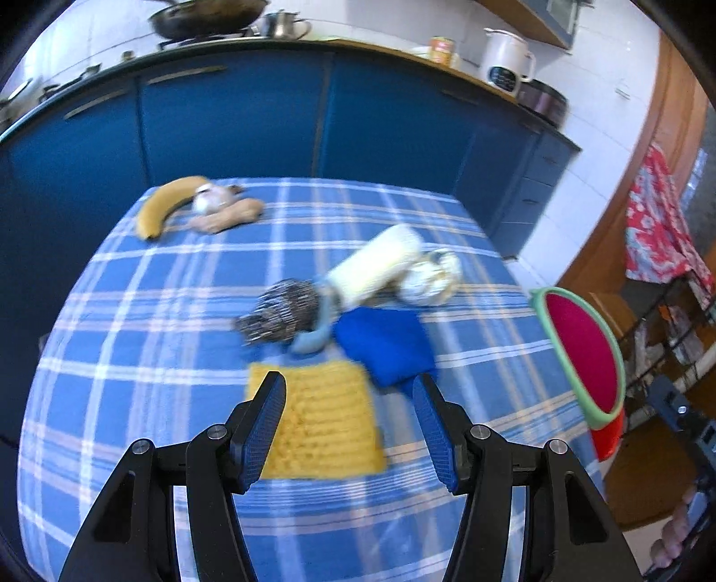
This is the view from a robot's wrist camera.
What distance separates the green-rimmed red plastic basin at pixel (586, 354) from the camera, in millimeters? Tell me briefly.
About 375 mm from the camera.
What distance separates the blue plaid-covered counter at pixel (134, 314) from the camera, in millimeters? Tell me briefly.
About 195 mm from the camera.
What distance separates the cream cylinder at pixel (372, 269) from the camera, in millimeters? Tell me briefly.
About 224 mm from the camera.
What distance separates the yellow knitted cloth at pixel (318, 421) from the camera, in millimeters? Tell me briefly.
About 158 mm from the camera.
What distance separates the surface at (314, 429) from the camera, in millimeters? Tell me briefly.
About 155 mm from the camera.
What distance separates the surface at (436, 125) from the camera, in millimeters? Tell me briefly.
About 591 mm from the camera.
Which object has the greater depth, the surface at (268, 184) or the surface at (496, 231)? Tell me briefly.
It's the surface at (496, 231).
Calculate the distance from the surface at (529, 165) to the surface at (268, 184). In millimeters, please. Tell me briefly.
It's about 1034 mm.
